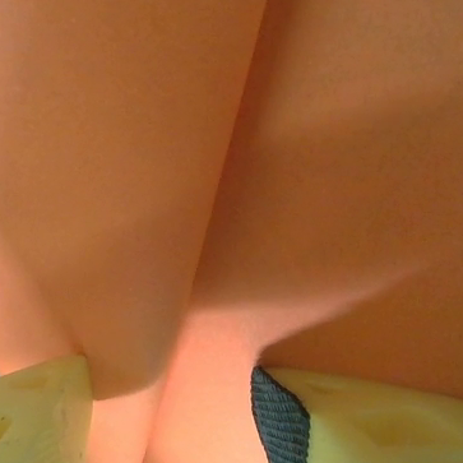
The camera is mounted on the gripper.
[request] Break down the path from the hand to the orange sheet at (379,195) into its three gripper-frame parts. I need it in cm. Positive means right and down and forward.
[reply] +2.4, -4.4, -1.2
